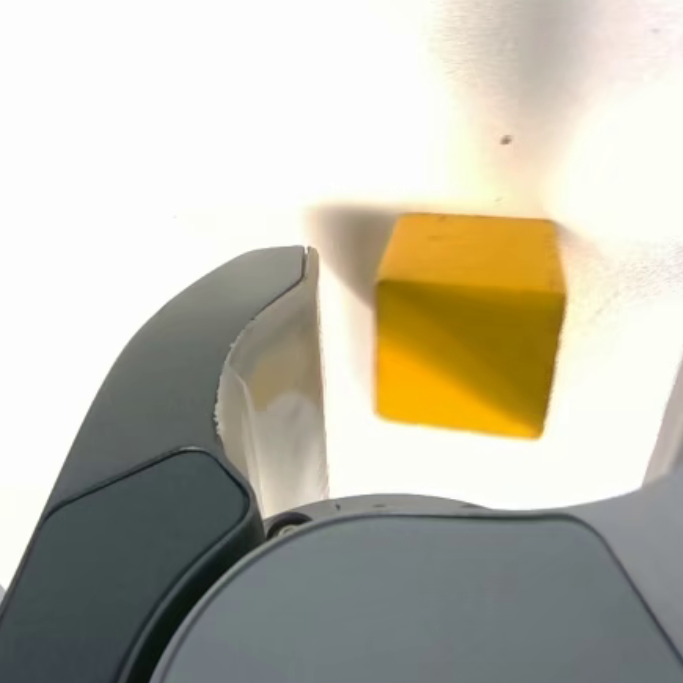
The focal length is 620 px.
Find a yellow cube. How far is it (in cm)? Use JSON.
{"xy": [468, 286], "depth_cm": 12.5}
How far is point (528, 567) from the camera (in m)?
0.054
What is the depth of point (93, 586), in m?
0.061
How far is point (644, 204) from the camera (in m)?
0.148
